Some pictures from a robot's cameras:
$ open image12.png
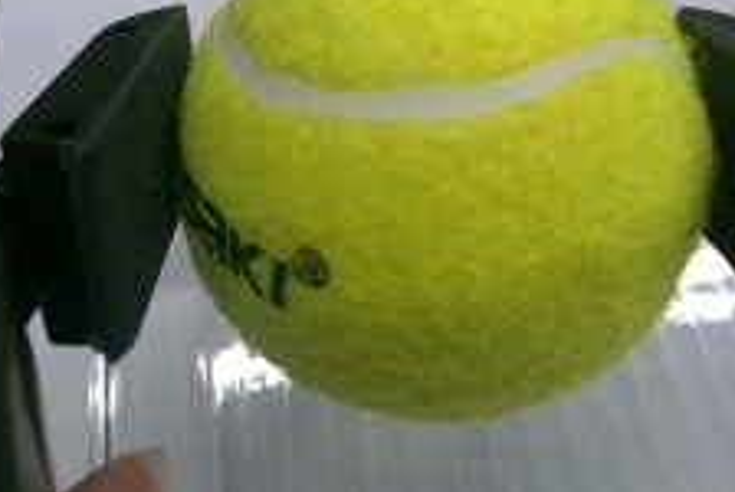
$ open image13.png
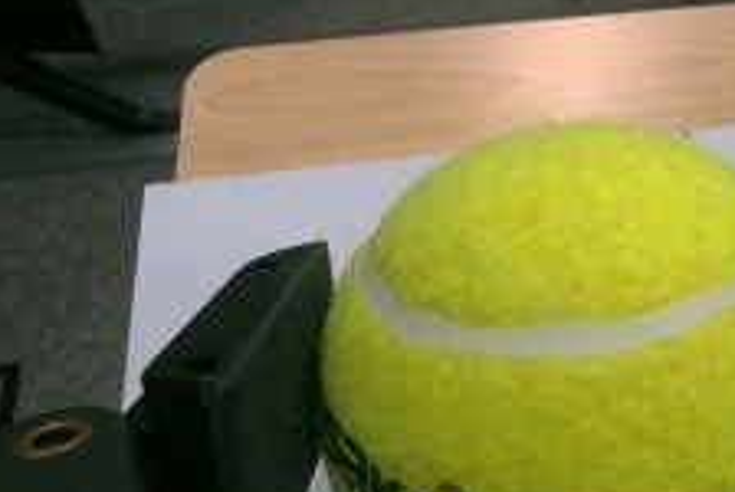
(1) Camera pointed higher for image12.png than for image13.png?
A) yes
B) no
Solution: B)
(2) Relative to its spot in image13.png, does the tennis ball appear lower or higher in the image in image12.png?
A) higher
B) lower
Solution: A)
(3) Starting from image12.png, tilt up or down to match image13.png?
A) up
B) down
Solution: A)
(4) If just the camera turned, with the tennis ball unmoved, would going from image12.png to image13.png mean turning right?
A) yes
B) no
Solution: B)
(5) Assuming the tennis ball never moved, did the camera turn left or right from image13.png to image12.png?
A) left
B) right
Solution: B)
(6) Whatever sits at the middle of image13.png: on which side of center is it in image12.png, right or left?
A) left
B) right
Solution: A)
